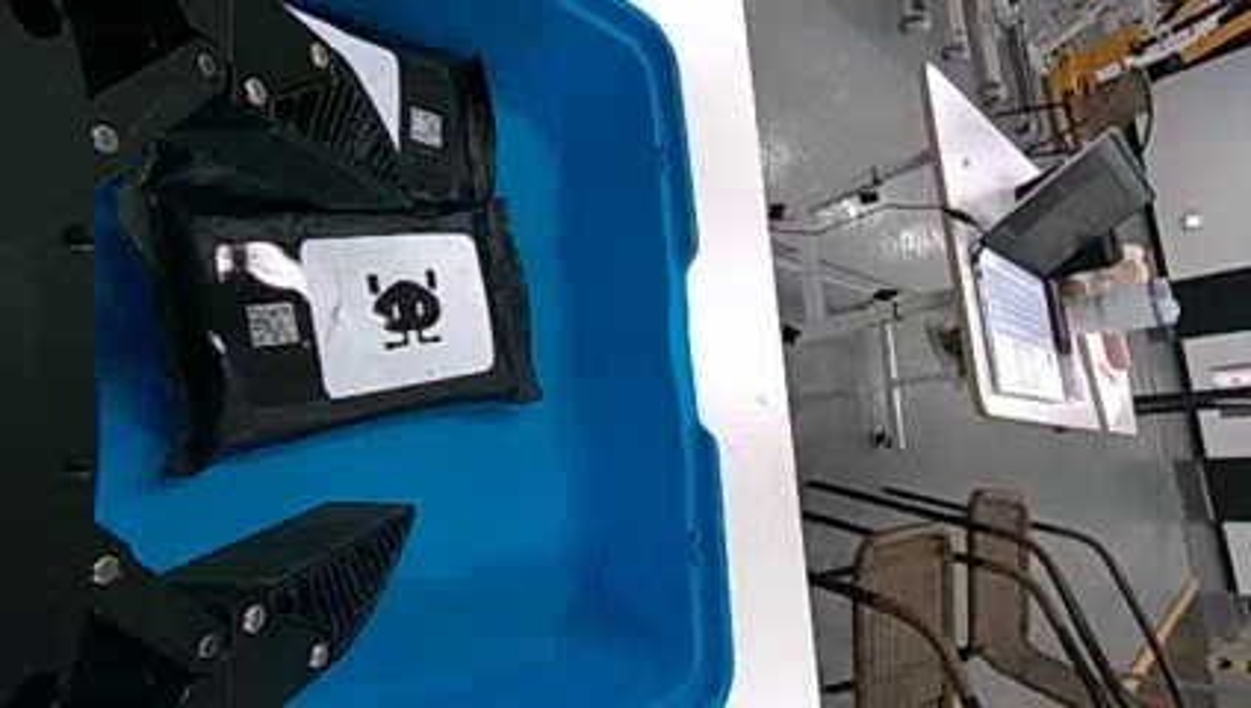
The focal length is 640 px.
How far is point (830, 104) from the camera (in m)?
2.415
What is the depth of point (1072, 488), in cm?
369.5
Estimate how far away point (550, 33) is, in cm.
29.3
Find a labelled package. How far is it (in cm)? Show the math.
Position in the image: (346, 317)
Opposite edges: (167, 338), (526, 309)
Span in the image = √((526 − 167)² + (338 − 309)²) = 360 px
Physical span ≈ 13.1 cm
Distance from the camera = focal length × physical span ÷ span in the image = 640 × 13.1 ÷ 360 = 23.3 cm
